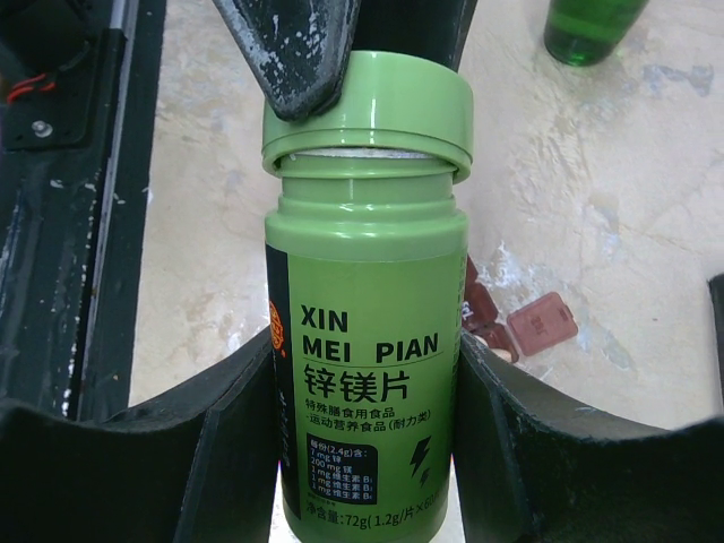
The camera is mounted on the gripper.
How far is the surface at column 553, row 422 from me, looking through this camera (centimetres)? 6.6 cm
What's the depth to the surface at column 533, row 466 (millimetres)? 66 mm
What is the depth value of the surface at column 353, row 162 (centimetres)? 8.6 cm
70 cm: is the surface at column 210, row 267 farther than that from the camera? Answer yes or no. No
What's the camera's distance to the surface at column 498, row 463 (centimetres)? 8.3 cm
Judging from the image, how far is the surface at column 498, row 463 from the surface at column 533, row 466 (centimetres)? 1.9 cm
